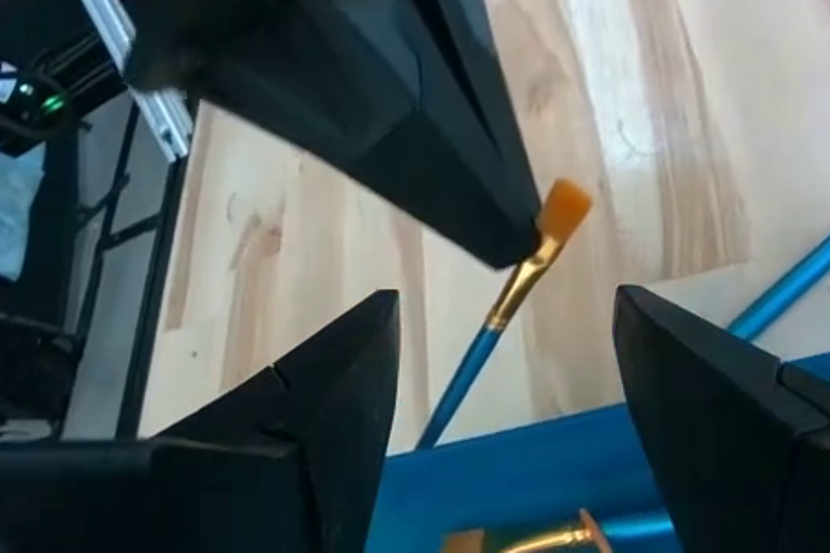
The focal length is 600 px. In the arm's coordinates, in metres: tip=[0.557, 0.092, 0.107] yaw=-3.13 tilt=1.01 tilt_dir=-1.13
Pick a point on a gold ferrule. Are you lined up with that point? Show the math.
Gold ferrule: at (532, 268)
Going straight down, the gripper lands at: (684, 418)
Offset right in the image ≈ 0.002 m
Offset up in the image ≈ 0.011 m
Image right, in the arm's axes = (cos(yaw), sin(yaw)) = (cos(-3.13), sin(-3.13)) = (-1.000, -0.012)
Image up, in the arm's axes = (-sin(yaw), cos(yaw)) = (0.012, -1.000)
Move = offset right × image right + offset up × image up = 0.002 × (-1.000, -0.012) + 0.011 × (0.012, -1.000) = (-0.002, -0.011) m
Target = tip + move = (0.557, 0.092) + (-0.002, -0.011) = (0.555, 0.081) m
Distance to move = √((-0.002)² + (-0.011)²) = 0.011 m
Lined up (within 0.02 m)? 0.011 < 0.02, so yes
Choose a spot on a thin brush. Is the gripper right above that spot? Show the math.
Thin brush: at (568, 202)
Going straight down, the gripper lands at: (684, 418)
Offset right in the image ≈ 0.014 m, after correcting for the viewing angle (in raw pixels, the point is left of the landing spot)
Offset up in the image ≈ 0.018 m
Image right, in the arm's axes = (cos(yaw), sin(yaw)) = (cos(-3.13), sin(-3.13)) = (-1.000, -0.012)
Image up, in the arm's axes = (-sin(yaw), cos(yaw)) = (0.012, -1.000)
Move = offset right × image right + offset up × image up = 0.014 × (-1.000, -0.012) + 0.018 × (0.012, -1.000) = (-0.014, -0.018) m
Target = tip + move = (0.557, 0.092) + (-0.014, -0.018) = (0.543, 0.074) m
Distance to move = √((-0.014)² + (-0.018)²) = 0.023 m
Lined up (within 0.02 m)? 0.023 ≥ 0.02, so no
